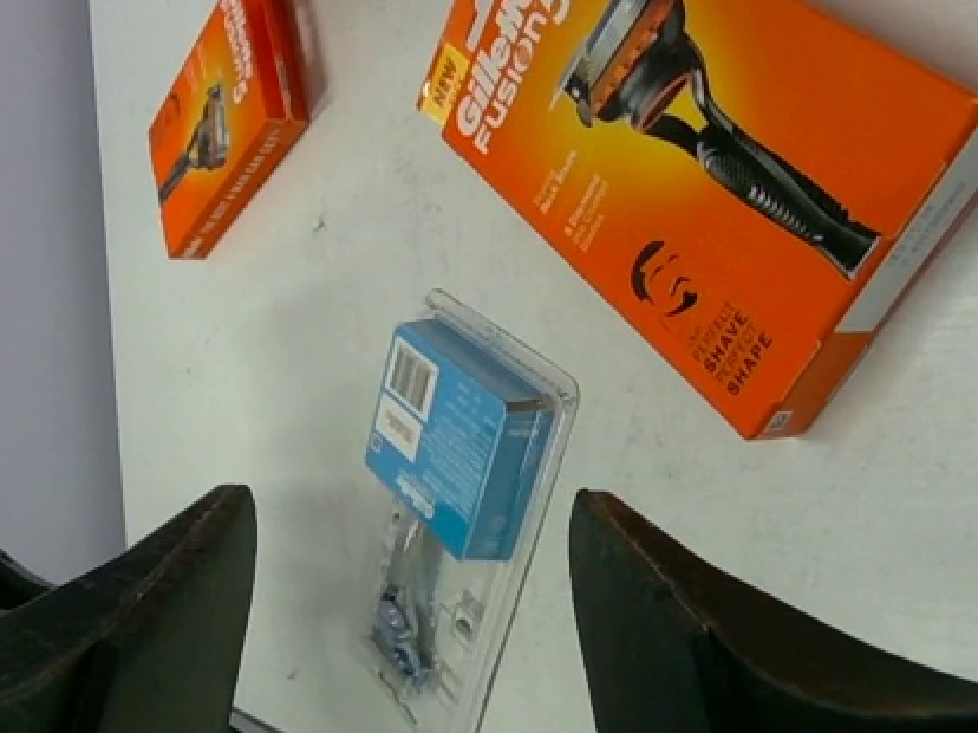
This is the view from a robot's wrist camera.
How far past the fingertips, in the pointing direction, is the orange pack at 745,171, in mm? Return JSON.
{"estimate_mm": 117}

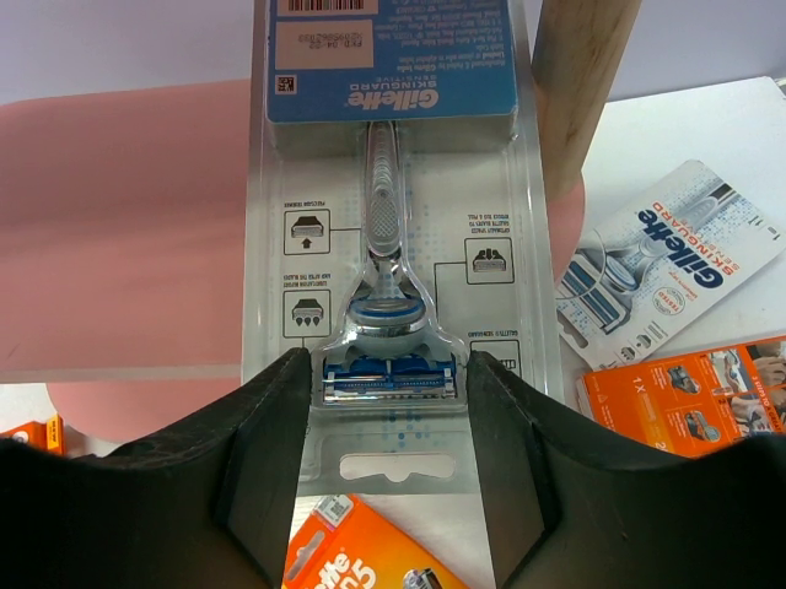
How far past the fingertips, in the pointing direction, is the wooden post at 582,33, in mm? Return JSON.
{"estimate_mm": 76}

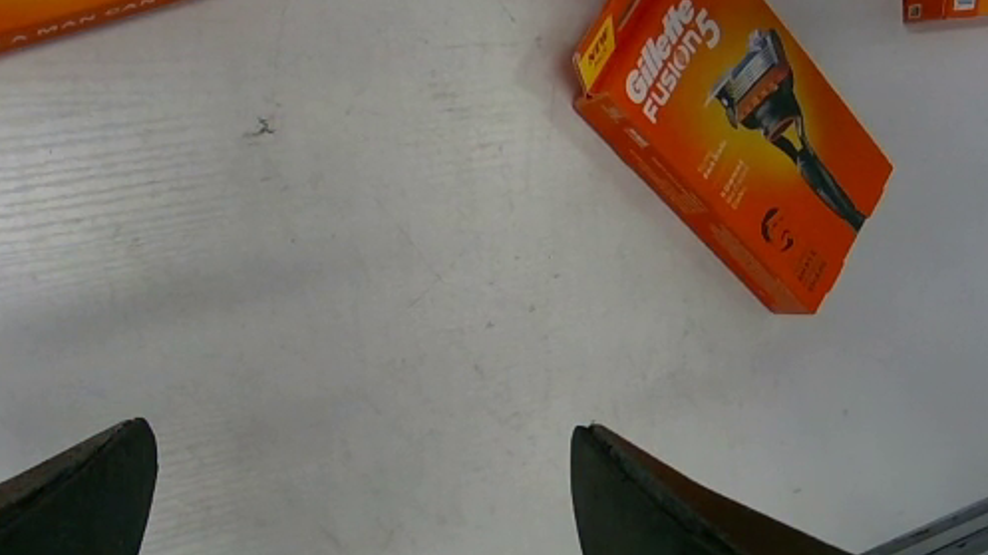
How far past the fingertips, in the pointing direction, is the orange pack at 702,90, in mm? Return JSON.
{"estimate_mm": 246}

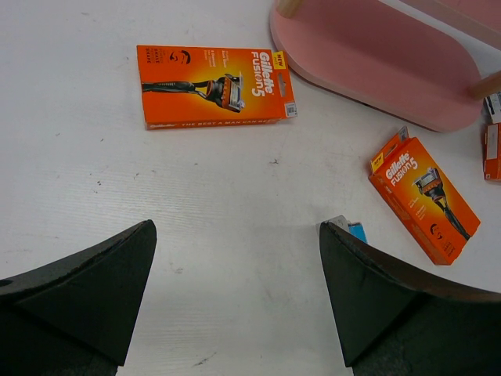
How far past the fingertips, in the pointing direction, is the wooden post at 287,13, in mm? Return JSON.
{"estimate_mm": 380}

